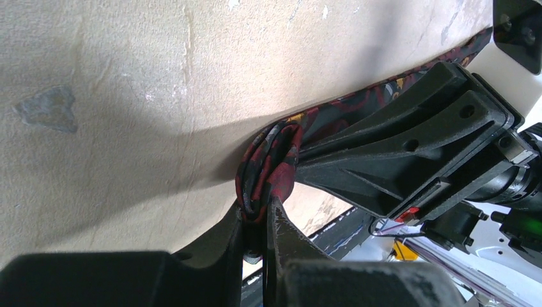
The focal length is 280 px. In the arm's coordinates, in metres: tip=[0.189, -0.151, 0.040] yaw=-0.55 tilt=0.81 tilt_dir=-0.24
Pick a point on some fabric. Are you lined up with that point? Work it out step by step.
Fabric: at (266, 171)
Going straight down, the gripper lands at: (222, 173)
Offset right in the image ≈ 0.010 m
Offset up in the image ≈ 0.013 m
Image right, in the arm's axes = (cos(yaw), sin(yaw)) = (cos(-0.55), sin(-0.55)) = (0.853, -0.523)
Image up, in the arm's axes = (-sin(yaw), cos(yaw)) = (0.523, 0.853)
Move = offset right * image right + offset up * image up = 0.010 * (0.853, -0.523) + 0.013 * (0.523, 0.853) = (0.015, 0.006) m
New position = tip + move = (0.189, -0.151) + (0.015, 0.006) = (0.204, -0.145) m
Distance to move = sqrt(0.015^2 + 0.006^2) = 0.016 m
Lined up (within 0.02 m)? 0.016 < 0.02, so yes
